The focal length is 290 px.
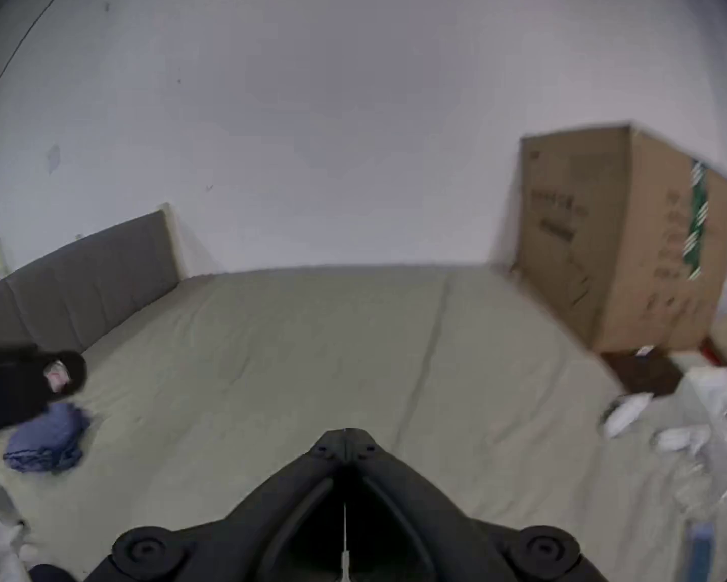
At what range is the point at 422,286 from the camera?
90.5 cm

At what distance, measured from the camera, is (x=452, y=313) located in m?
0.729

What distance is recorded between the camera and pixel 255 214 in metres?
1.114

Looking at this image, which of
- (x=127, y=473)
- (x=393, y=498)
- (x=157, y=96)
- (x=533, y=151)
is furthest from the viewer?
(x=157, y=96)

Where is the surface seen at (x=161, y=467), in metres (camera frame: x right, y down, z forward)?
(-0.317, 0.274, 0.316)

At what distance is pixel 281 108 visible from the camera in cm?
92.9

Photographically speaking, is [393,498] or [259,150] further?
[259,150]

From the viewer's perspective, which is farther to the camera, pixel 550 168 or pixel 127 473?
pixel 550 168

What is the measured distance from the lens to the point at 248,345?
25.03 inches

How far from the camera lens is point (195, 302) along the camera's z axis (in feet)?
3.003

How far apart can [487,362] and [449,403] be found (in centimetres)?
14.6

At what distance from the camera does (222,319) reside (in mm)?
773

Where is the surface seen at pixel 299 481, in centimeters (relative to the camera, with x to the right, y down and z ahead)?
(-1.8, 5.6, 7.0)

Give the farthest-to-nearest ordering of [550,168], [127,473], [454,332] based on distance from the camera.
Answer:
[550,168], [454,332], [127,473]

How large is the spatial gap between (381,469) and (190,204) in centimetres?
138.4

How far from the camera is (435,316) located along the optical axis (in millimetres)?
717

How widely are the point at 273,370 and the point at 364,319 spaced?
27.1cm

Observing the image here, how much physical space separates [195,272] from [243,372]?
957 millimetres

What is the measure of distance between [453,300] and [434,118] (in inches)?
25.52

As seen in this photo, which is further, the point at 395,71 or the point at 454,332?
the point at 395,71

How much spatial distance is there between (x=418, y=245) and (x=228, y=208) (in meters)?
0.804

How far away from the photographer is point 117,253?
32.29 inches

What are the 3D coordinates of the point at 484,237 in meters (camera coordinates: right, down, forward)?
(0.468, -0.211, 1.049)
